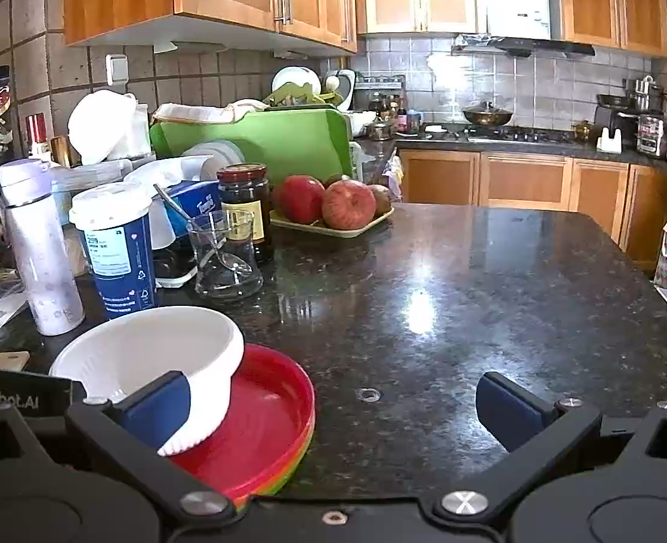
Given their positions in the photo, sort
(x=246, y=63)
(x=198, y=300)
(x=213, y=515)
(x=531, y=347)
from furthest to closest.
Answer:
(x=246, y=63) → (x=198, y=300) → (x=531, y=347) → (x=213, y=515)

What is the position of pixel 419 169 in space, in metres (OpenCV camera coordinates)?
(0.520, -0.617, 2.633)

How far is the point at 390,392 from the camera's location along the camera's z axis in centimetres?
34.4

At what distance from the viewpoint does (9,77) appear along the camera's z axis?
0.821 metres

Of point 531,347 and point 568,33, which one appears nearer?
point 531,347

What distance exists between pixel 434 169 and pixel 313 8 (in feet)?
4.223

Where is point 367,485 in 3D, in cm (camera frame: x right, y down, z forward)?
(2.1, 13.5, 25.8)

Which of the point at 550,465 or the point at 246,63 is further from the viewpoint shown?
the point at 246,63

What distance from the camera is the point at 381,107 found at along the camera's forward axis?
2.821m

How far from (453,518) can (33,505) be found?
60mm

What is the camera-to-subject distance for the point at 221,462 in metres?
0.274

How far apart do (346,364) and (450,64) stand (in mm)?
3016

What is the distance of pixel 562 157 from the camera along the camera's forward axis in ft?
7.845

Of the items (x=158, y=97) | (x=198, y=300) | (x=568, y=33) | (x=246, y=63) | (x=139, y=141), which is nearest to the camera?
(x=198, y=300)

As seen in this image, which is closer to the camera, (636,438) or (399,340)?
(636,438)

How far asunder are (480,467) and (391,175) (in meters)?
1.966

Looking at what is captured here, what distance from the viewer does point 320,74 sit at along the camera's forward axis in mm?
2843

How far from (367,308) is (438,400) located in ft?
0.526

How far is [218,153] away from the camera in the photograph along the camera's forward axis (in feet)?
2.333

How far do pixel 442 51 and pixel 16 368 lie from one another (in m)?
3.147

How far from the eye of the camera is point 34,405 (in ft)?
0.407

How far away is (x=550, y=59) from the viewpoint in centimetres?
263.1

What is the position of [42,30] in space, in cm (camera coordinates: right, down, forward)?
(-68.5, -56.2, 76.3)
